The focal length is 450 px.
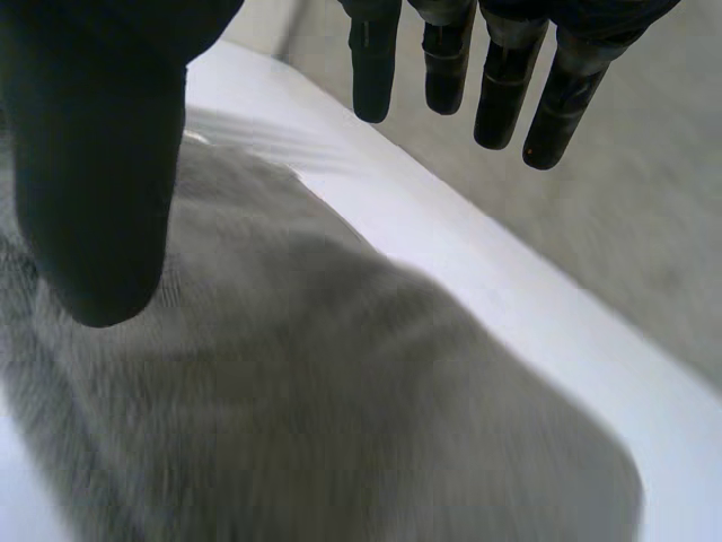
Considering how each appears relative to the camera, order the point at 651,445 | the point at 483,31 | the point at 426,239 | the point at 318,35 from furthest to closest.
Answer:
the point at 318,35, the point at 483,31, the point at 426,239, the point at 651,445

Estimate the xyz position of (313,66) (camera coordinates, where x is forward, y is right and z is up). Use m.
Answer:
(0.853, -0.085, 0.387)

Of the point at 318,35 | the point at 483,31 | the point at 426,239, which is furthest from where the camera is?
the point at 318,35

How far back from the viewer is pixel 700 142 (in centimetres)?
49.6

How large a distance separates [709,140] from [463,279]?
1.066 feet

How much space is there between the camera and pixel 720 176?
488 mm

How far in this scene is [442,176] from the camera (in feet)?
2.29

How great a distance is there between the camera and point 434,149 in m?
0.70

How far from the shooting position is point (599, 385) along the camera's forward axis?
41.0cm

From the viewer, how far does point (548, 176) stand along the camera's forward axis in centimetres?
60.2

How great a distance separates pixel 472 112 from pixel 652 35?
23.1cm

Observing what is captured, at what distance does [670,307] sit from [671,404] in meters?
0.14

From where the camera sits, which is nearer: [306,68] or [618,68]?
[618,68]

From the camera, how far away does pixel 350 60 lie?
799mm

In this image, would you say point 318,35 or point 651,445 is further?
point 318,35

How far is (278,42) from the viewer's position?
2.844ft

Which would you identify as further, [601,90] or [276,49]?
[276,49]

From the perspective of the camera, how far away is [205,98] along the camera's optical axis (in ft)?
1.81

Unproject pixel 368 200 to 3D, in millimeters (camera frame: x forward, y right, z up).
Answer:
(515, 13, 77)

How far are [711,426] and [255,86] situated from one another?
0.71 metres

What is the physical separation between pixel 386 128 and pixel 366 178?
0.23 meters

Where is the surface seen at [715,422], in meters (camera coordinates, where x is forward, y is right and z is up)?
(0.444, 0.362, -0.157)

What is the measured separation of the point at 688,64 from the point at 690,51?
0.047ft
